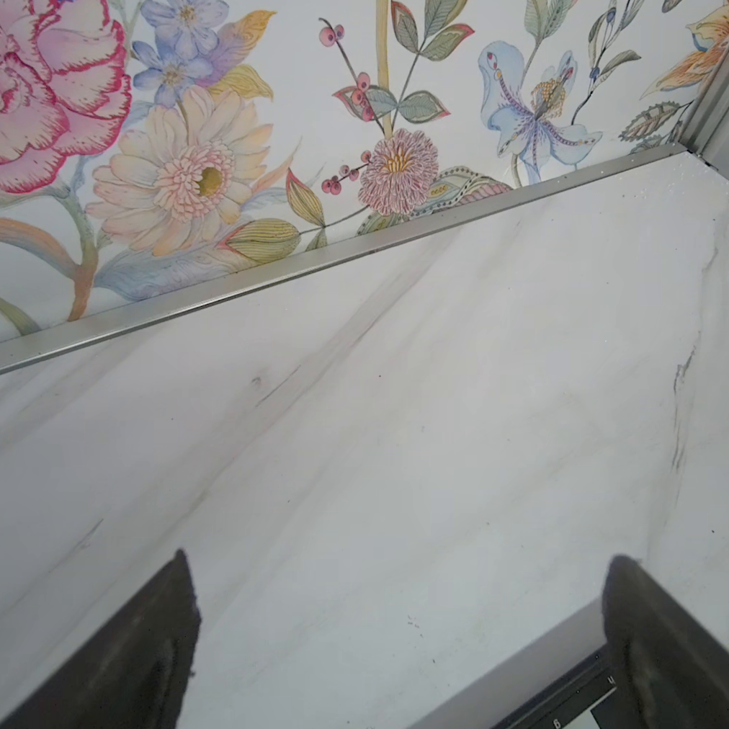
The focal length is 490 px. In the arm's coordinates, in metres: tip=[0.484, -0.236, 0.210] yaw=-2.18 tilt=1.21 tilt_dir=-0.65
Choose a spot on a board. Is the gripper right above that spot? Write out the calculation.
Board: pixel (547, 706)
Where the gripper would land: (350, 711)
Offset right in the picture ≈ 0.094 m
Offset up in the picture ≈ 0.000 m
Picture right, in the arm's axes = (cos(yaw), sin(yaw)) = (cos(-2.18), sin(-2.18)) = (-0.572, -0.820)
Picture up, in the arm's axes = (-sin(yaw), cos(yaw)) = (0.820, -0.572)
Move = offset right × picture right + offset up × picture up = 0.094 × (-0.572, -0.820) + 0.000 × (0.820, -0.572) = (-0.054, -0.077) m
Target = tip + move = (0.484, -0.236) + (-0.054, -0.077) = (0.430, -0.313) m
Distance to move = √((-0.054)² + (-0.077)²) = 0.094 m
Lined up (within 0.02 m)? 0.094 ≥ 0.02, so no
